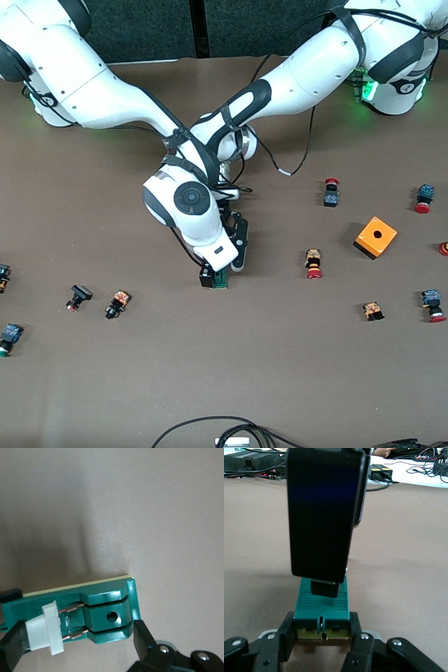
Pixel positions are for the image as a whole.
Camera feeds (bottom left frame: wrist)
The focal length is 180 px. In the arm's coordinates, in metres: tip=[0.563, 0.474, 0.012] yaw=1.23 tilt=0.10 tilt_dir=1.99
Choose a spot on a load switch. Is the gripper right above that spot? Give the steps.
Load switch: pixel (81, 611)
Spot straight below the gripper: (80, 626)
Error right in the image: about 0.001 m
Error up in the image: about 0.017 m
Image right, in the arm's axes = (cos(yaw), sin(yaw)) = (cos(1.23), sin(1.23)) = (0.334, 0.942)
Image up, in the arm's axes = (-sin(yaw), cos(yaw)) = (-0.942, 0.334)
Move = error right * image right + error up * image up = 0.001 * (0.334, 0.942) + 0.017 * (-0.942, 0.334) = (-0.016, 0.007) m
Goal = tip + move = (0.563, 0.474) + (-0.016, 0.007) = (0.547, 0.481) m
Distance to move = sqrt((-0.016)^2 + 0.007^2) = 0.017 m
Lined up (within 0.02 m)? 0.017 < 0.02, so yes
